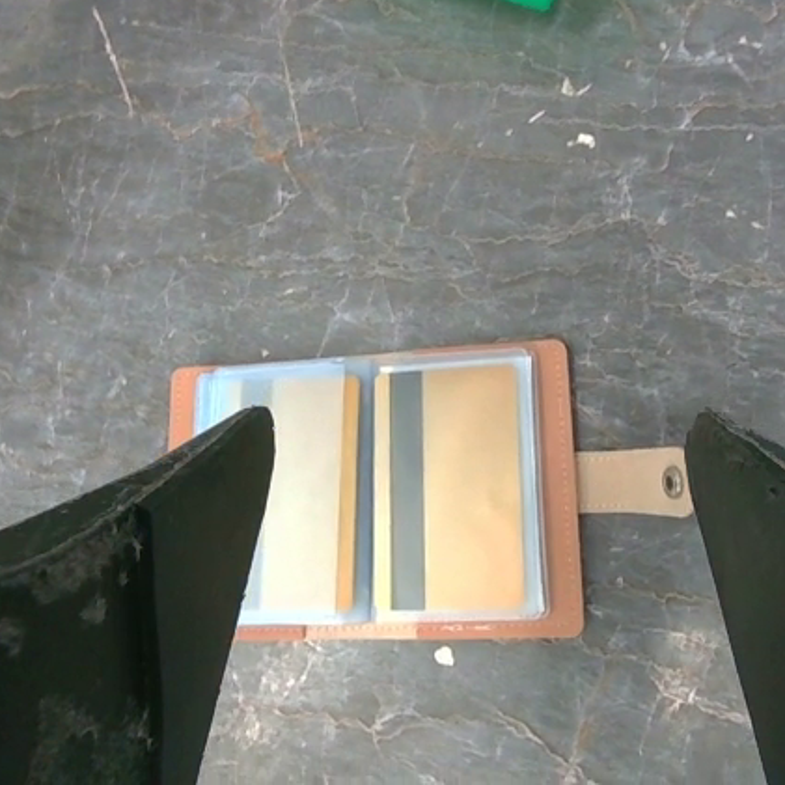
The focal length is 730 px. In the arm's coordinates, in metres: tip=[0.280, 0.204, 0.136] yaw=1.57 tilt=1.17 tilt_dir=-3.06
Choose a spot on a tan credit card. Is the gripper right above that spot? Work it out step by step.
Tan credit card: pixel (450, 552)
Spot straight below the gripper: (536, 476)
Error right in the picture ≈ -0.031 m
Error up in the picture ≈ -0.026 m
Picture right, in the arm's axes = (cos(yaw), sin(yaw)) = (cos(1.57), sin(1.57)) = (0.001, 1.000)
Picture up, in the arm's axes = (-sin(yaw), cos(yaw)) = (-1.000, 0.001)
Move = error right × picture right + error up × picture up = -0.031 × (0.001, 1.000) + (-0.026) × (-1.000, 0.001) = (0.026, -0.031) m
New position = tip + move = (0.280, 0.204) + (0.026, -0.031) = (0.306, 0.173) m
Distance to move = √(0.026² + (-0.031)²) = 0.040 m
Lined up (within 0.02 m)? 0.040 ≥ 0.02, so no
